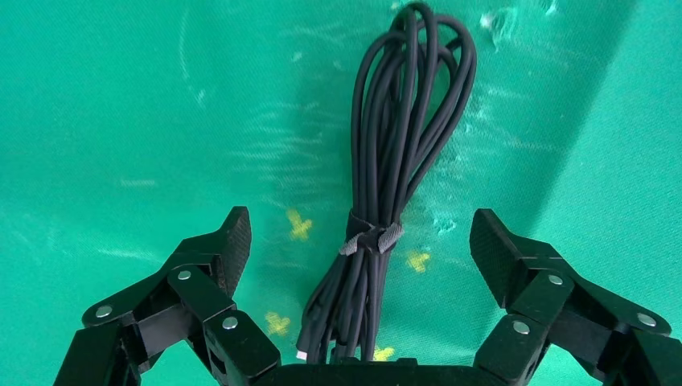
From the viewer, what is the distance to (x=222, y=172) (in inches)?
7.14

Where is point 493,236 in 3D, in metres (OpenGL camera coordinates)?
(0.059, -0.015, -0.135)

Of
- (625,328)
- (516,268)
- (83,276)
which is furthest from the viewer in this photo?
(83,276)

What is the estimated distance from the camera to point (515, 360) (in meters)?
0.074

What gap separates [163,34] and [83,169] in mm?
84

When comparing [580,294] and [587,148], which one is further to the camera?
[587,148]

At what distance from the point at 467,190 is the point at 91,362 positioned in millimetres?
160

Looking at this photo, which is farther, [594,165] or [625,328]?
[594,165]

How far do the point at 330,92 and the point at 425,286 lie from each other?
0.376 feet

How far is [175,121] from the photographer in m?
0.175

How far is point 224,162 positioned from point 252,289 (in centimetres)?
7.4

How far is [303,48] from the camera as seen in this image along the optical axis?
0.164 metres

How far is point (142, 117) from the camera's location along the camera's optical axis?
17.5 centimetres

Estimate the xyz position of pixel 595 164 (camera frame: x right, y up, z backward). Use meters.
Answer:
(0.124, 0.016, -0.170)

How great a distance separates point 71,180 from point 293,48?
138mm

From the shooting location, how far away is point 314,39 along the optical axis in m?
0.162

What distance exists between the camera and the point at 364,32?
16.1cm

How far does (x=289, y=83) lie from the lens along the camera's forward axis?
16.8 centimetres

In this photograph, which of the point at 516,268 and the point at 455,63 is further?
the point at 455,63

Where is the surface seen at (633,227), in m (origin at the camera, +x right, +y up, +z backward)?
(0.149, -0.016, -0.177)

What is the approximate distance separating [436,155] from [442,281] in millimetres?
72

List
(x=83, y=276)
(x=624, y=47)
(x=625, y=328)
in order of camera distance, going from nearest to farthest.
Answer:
(x=625, y=328)
(x=624, y=47)
(x=83, y=276)

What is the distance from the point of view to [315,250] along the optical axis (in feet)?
0.628
